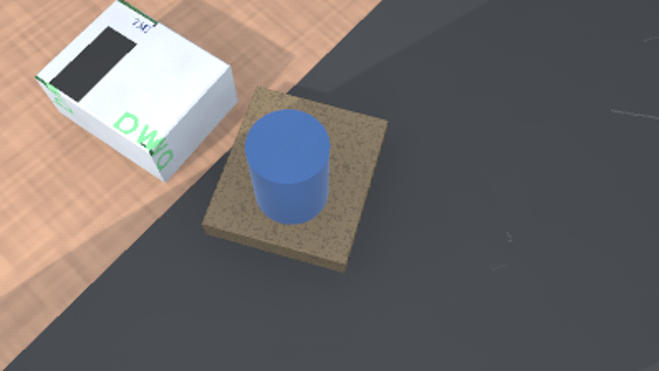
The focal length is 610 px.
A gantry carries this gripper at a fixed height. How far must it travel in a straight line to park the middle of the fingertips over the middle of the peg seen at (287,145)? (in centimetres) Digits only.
9.0
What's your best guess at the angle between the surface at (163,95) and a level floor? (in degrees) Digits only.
0
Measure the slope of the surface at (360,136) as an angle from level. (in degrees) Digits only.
0
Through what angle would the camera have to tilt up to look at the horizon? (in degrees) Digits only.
64
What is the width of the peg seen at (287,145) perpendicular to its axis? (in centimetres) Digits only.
3.0
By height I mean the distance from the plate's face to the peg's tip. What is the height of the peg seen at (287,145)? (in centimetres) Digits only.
3.7
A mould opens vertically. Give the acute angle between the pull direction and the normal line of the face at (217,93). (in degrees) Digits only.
89
